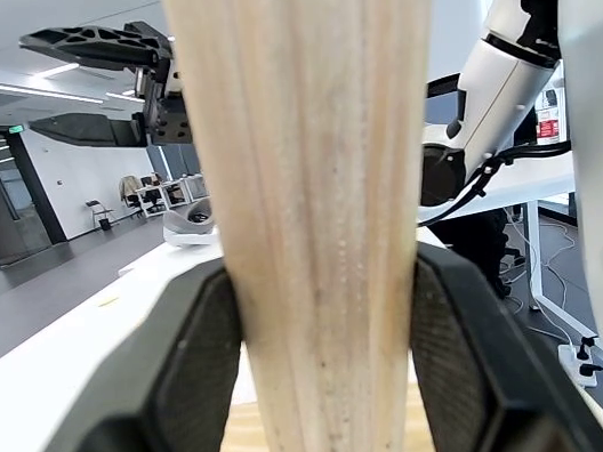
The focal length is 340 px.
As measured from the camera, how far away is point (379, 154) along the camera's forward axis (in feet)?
0.214

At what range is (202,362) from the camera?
6.5 centimetres

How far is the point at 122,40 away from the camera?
27.9cm

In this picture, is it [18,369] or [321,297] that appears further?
[18,369]

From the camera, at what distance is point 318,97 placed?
62 millimetres

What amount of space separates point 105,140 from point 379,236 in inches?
12.11

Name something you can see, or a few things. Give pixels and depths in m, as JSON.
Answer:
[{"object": "leg", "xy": [308, 226], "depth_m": 0.069}]

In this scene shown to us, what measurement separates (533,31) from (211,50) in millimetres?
325

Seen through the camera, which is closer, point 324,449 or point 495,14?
point 324,449

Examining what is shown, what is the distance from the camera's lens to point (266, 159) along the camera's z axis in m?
0.066

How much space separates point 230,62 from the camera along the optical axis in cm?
6.2

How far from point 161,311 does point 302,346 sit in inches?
1.26

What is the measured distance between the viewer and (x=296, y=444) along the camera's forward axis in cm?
9.0

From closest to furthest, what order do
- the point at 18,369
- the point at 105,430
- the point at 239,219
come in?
1. the point at 105,430
2. the point at 239,219
3. the point at 18,369

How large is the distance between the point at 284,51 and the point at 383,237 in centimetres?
3.8

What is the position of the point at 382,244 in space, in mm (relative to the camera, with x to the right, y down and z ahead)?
(17, 4, 70)

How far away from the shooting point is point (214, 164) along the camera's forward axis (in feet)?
0.226

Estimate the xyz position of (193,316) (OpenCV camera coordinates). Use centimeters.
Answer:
(-2.0, 1.7, 6.4)
